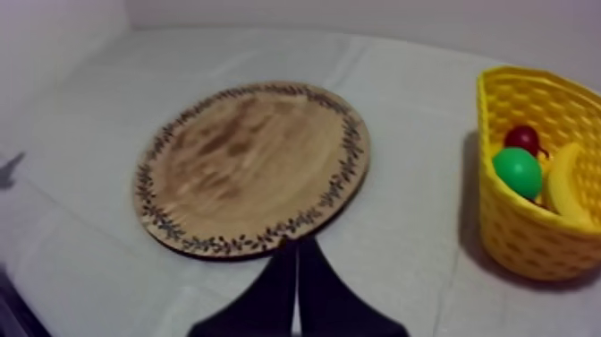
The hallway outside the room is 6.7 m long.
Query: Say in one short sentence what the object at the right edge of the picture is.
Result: It is a yellow woven basket.
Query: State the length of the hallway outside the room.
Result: 6.7 m
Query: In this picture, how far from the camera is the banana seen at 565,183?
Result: 29.6 cm
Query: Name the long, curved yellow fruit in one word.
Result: Banana
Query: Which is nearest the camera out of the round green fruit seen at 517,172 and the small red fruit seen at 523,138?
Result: the round green fruit
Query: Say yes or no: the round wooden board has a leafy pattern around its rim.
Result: Yes, it does.
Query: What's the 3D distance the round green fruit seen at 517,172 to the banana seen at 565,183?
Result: 7.1 cm
